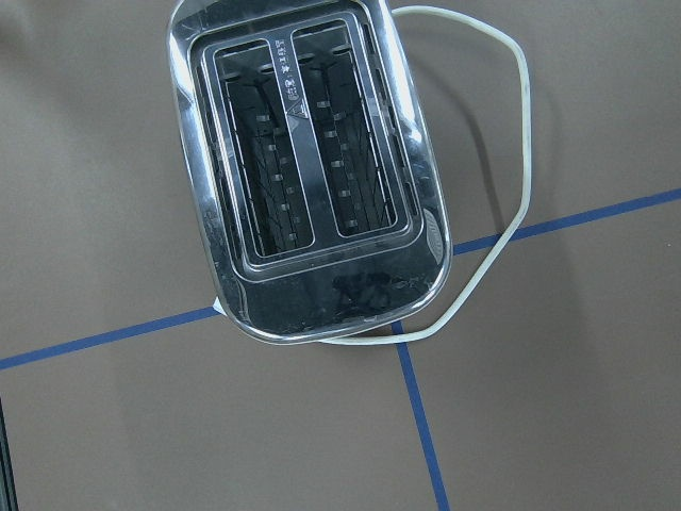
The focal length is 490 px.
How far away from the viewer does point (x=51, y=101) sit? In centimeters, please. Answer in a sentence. In this image, the depth of point (x=51, y=101) is roughly 52.5 cm.
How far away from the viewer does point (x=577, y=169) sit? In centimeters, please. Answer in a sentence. In this image, the depth of point (x=577, y=169) is roughly 48.4 cm.
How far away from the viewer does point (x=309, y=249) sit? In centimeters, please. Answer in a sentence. In this image, the depth of point (x=309, y=249) is roughly 30.2 cm.
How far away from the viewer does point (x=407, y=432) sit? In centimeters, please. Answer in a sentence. In this image, the depth of point (x=407, y=432) is roughly 46.5 cm.
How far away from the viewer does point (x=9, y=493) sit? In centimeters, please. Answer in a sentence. In this image, the depth of point (x=9, y=493) is roughly 47.7 cm.
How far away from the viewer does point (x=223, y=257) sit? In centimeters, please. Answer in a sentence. In this image, the depth of point (x=223, y=257) is roughly 30.6 cm.
